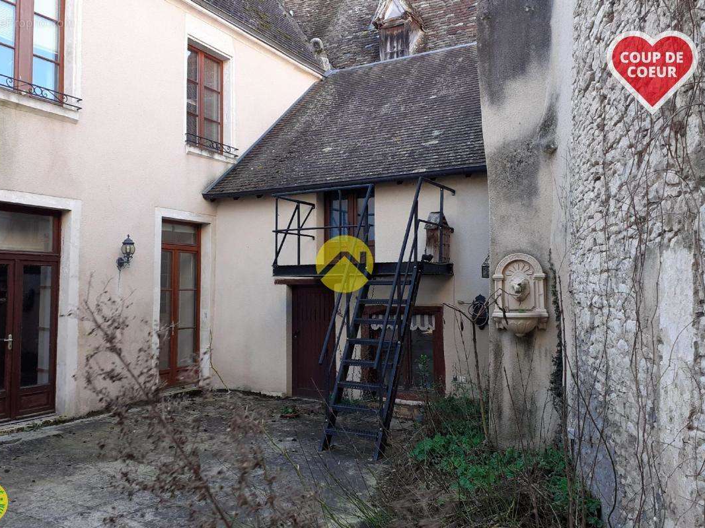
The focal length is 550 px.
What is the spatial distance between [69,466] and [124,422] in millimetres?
4190

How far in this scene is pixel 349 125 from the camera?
31.8 feet

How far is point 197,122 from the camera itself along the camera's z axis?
9.07 meters

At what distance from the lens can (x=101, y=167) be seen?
741 centimetres

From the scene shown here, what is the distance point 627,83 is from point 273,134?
7990mm

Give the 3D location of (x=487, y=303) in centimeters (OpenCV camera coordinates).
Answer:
(138, 40, 567)

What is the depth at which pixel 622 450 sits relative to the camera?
10.4 feet

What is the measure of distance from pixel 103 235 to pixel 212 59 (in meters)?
3.86

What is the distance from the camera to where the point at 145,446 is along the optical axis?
235 centimetres

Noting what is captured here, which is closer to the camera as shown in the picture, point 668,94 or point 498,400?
point 668,94

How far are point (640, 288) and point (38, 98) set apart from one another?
684 cm

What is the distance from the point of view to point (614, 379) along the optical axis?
3.29m

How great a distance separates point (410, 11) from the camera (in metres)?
11.8

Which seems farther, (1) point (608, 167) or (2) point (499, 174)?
(2) point (499, 174)

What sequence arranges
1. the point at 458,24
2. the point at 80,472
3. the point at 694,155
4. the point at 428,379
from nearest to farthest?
the point at 694,155 → the point at 80,472 → the point at 428,379 → the point at 458,24

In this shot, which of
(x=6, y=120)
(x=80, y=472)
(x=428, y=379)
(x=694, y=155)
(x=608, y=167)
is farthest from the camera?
(x=428, y=379)

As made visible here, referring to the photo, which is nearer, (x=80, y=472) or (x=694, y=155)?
(x=694, y=155)

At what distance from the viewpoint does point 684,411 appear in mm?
2283

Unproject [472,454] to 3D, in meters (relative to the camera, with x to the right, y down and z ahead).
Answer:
(1.08, 1.72, 5.01)

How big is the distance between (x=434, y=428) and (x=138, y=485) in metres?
3.66

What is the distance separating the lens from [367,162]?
329 inches

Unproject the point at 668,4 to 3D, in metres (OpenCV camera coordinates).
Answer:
(1.36, -1.11, 2.40)

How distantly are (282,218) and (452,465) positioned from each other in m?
5.10
